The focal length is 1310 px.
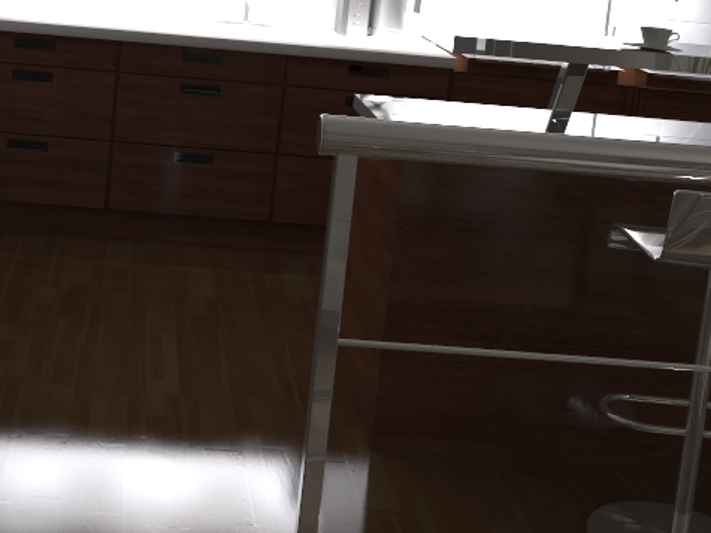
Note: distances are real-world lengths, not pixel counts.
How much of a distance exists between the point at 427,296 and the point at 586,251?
0.40 meters

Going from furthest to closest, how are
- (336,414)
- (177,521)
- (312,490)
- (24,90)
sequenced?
1. (24,90)
2. (336,414)
3. (177,521)
4. (312,490)

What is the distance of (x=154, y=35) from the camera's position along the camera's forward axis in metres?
4.64

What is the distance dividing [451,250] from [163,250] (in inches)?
72.0

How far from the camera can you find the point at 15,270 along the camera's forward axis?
4.39 metres

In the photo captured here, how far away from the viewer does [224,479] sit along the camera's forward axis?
10.3 ft

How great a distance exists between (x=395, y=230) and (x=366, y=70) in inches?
67.9

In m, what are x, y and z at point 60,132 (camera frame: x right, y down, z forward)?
(-1.08, -0.48, 4.71)

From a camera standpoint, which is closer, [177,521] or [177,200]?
[177,521]

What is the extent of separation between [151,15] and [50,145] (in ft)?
2.59

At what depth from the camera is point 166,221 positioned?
4908 mm

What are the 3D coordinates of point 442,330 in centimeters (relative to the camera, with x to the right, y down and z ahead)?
(21, 15, 334)

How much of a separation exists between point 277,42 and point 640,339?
1909 mm

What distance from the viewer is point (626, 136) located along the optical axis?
141 inches

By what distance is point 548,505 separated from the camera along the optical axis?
325 centimetres

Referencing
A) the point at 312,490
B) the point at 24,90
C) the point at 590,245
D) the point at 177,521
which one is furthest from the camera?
the point at 24,90

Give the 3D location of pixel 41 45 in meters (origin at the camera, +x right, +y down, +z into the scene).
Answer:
(-1.14, -0.79, 4.62)

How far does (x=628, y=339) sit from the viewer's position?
3.42m

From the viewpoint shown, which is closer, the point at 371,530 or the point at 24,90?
the point at 371,530

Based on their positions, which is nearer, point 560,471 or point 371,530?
point 371,530

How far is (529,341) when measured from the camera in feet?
11.1

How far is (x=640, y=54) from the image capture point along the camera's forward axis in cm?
303

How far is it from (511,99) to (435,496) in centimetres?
213
